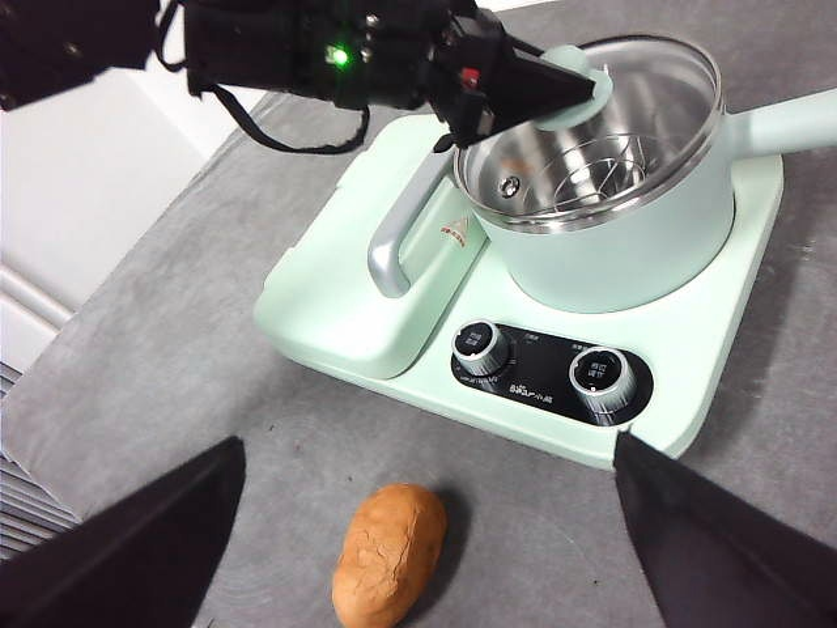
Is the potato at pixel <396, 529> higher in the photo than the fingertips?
Nope
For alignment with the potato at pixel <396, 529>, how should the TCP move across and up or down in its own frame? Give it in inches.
Left 0.8 in / down 7.2 in
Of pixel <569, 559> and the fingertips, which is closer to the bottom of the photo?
Pixel <569, 559>
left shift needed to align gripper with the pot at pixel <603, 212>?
Nope
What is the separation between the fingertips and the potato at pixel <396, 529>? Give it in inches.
10.3 in
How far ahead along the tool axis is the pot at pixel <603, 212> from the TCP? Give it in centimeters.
20.1 cm
